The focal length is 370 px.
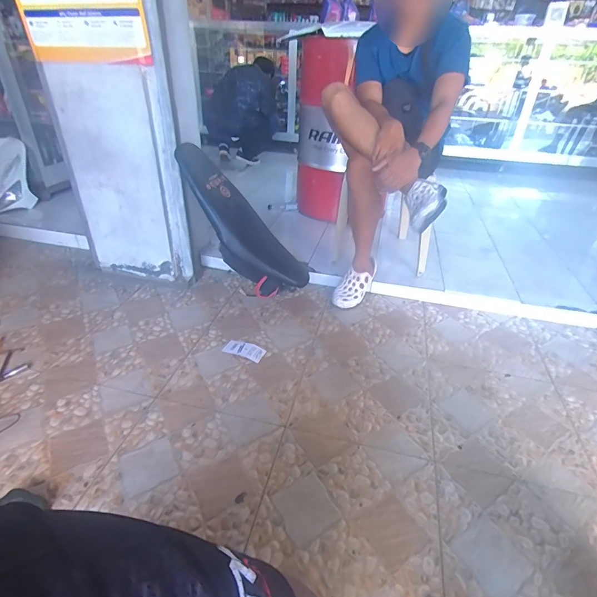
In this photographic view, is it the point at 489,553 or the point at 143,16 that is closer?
the point at 489,553

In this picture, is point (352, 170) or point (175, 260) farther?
point (175, 260)

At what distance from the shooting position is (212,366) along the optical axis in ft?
4.063

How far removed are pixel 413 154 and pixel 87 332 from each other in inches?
50.42

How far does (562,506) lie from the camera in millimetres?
891

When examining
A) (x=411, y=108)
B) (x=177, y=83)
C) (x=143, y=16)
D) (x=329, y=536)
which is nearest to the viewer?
(x=329, y=536)

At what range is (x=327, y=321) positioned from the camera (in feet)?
4.876

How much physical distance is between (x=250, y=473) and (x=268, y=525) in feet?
0.435

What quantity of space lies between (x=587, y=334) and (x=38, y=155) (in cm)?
275.5

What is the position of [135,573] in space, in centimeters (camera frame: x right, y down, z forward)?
(-8.2, 13.9, 18.6)

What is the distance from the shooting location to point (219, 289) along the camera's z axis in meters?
1.643

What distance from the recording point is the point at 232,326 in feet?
4.717

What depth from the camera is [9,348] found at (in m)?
1.245

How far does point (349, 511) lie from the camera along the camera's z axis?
86.2 cm

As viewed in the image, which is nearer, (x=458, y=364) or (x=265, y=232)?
(x=458, y=364)

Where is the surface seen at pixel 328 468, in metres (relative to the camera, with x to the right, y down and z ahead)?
(0.078, 0.437, 0.950)

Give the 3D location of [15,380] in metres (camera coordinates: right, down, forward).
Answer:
(-0.866, 0.251, 1.130)

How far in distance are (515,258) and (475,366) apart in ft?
3.049

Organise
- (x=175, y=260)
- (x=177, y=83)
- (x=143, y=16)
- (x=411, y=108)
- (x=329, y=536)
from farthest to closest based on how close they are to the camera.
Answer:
(x=175, y=260) > (x=411, y=108) > (x=177, y=83) > (x=143, y=16) > (x=329, y=536)

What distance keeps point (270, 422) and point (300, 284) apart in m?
0.654

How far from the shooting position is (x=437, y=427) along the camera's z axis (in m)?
1.067

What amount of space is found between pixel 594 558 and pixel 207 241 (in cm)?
165.1

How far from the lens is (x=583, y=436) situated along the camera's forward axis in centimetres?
106.5
